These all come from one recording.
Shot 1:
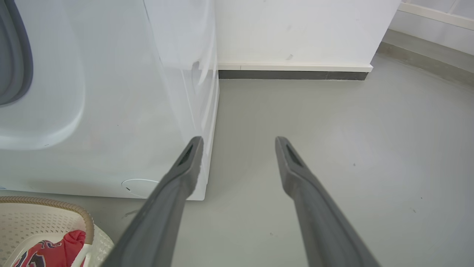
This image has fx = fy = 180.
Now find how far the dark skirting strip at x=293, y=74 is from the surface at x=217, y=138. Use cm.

Approx. 48 cm

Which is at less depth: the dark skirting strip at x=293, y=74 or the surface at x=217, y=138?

The surface at x=217, y=138

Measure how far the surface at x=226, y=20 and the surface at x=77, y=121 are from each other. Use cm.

Approx. 63 cm

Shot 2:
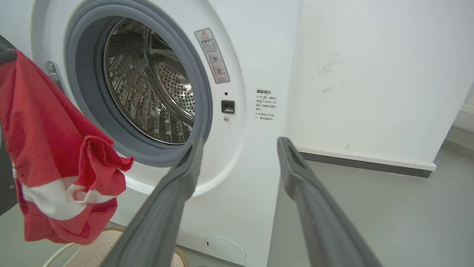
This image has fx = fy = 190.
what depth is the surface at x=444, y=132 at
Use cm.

Approx. 73 cm

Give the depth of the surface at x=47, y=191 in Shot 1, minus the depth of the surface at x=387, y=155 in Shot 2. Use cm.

-39 cm

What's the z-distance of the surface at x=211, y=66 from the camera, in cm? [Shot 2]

Approx. 29 cm

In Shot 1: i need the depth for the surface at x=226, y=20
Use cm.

Approx. 69 cm

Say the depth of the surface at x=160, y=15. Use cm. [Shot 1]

Approx. 17 cm

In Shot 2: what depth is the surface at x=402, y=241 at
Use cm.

Approx. 58 cm

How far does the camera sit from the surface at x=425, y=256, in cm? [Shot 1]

Approx. 38 cm

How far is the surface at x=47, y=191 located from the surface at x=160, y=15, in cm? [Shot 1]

Approx. 56 cm

